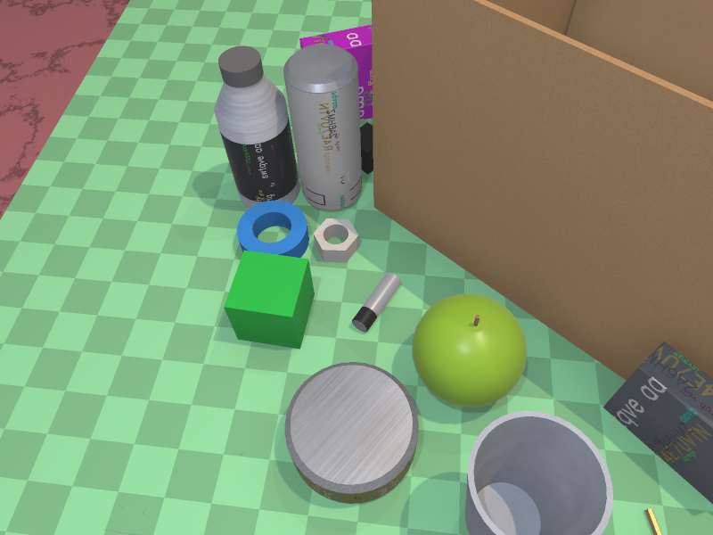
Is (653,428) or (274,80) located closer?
(653,428)

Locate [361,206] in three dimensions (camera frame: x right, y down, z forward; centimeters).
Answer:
(0.4, -5.4, 51.0)

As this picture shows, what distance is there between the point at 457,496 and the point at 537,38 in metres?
0.274

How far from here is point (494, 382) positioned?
35.9 cm

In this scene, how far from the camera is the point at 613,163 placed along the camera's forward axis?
30.2 cm

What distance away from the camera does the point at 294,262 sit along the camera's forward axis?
1.375ft

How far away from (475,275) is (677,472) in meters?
0.190

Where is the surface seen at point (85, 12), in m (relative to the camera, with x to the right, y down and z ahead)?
(-0.861, -0.810, 1.847)

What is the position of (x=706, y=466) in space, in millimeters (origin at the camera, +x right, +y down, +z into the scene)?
(209, 119, 348)

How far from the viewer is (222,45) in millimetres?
648

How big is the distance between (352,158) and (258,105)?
3.32 inches

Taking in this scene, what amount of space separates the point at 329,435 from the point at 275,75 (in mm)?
404

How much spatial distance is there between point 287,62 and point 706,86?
1.302 feet

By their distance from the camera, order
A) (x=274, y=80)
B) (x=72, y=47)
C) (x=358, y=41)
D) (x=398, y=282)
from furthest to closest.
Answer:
(x=72, y=47) > (x=274, y=80) > (x=358, y=41) > (x=398, y=282)

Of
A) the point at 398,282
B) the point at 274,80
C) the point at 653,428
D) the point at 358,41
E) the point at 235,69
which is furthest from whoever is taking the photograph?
the point at 274,80

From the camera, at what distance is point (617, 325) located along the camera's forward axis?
38.2 cm

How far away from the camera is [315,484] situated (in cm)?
35.1

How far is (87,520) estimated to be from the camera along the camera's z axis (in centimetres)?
37.1

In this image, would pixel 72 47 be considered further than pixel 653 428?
Yes

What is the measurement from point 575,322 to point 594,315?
0.072 feet

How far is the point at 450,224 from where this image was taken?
443 millimetres

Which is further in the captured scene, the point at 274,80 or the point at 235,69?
the point at 274,80

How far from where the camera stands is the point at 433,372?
36.7 centimetres
